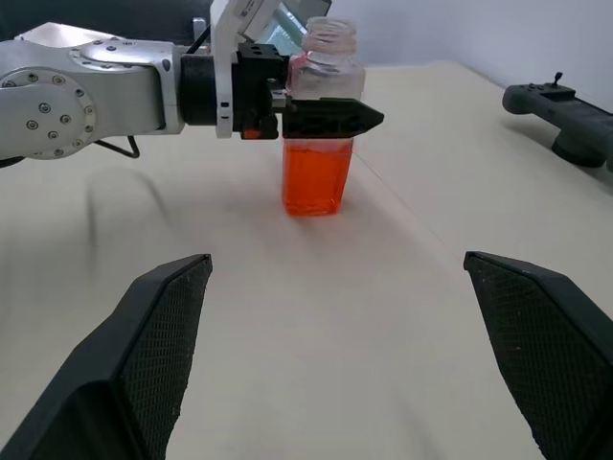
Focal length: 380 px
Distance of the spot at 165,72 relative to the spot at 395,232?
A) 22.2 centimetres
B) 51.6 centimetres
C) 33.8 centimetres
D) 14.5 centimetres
A
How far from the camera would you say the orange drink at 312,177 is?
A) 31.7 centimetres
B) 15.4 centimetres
A
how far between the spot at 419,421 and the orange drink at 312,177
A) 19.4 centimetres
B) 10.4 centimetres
A
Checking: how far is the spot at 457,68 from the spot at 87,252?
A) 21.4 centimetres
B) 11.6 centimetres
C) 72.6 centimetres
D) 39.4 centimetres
C
